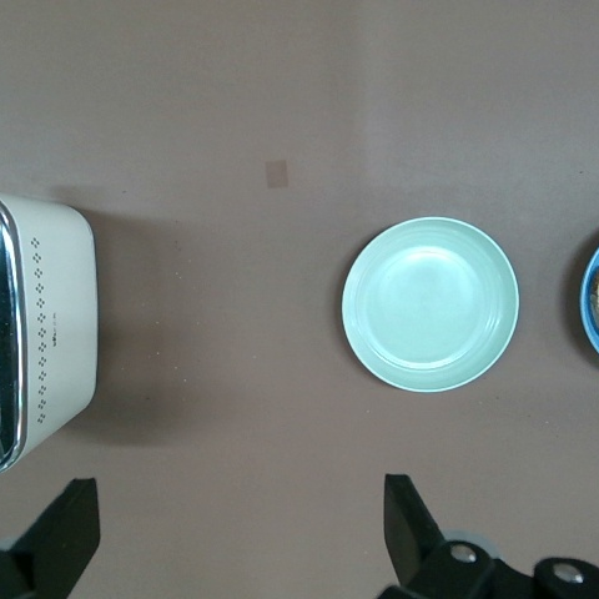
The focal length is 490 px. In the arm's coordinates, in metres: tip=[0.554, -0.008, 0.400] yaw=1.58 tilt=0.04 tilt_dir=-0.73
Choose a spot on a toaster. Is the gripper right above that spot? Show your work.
Toaster: at (3, 265)
Where the gripper would land: (276, 316)
Gap right in the picture ≈ -0.212 m
Gap up in the picture ≈ 0.070 m
Picture right, in the arm's axes = (cos(yaw), sin(yaw)) = (cos(1.58), sin(1.58)) = (-0.009, 1.000)
Picture up, in the arm's axes = (-sin(yaw), cos(yaw)) = (-1.000, -0.009)
Move = gap right × picture right + gap up × picture up = -0.212 × (-0.009, 1.000) + 0.070 × (-1.000, -0.009) = (-0.068, -0.213) m
Target = tip + move = (0.554, -0.008) + (-0.068, -0.213) = (0.486, -0.221) m
Length of the move = √((-0.068)² + (-0.213)²) = 0.224 m
Lined up (within 0.02 m)? 0.224 ≥ 0.02, so no
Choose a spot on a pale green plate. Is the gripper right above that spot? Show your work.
Pale green plate: at (429, 293)
Where the gripper would land: (276, 316)
Gap right in the picture ≈ 0.178 m
Gap up in the picture ≈ 0.024 m
Picture right, in the arm's axes = (cos(yaw), sin(yaw)) = (cos(1.58), sin(1.58)) = (-0.009, 1.000)
Picture up, in the arm's axes = (-sin(yaw), cos(yaw)) = (-1.000, -0.009)
Move = gap right × picture right + gap up × picture up = 0.178 × (-0.009, 1.000) + 0.024 × (-1.000, -0.009) = (-0.026, 0.178) m
Target = tip + move = (0.554, -0.008) + (-0.026, 0.178) = (0.528, 0.170) m
Length of the move = √((-0.026)² + 0.178²) = 0.180 m
Lined up (within 0.02 m)? 0.180 ≥ 0.02, so no
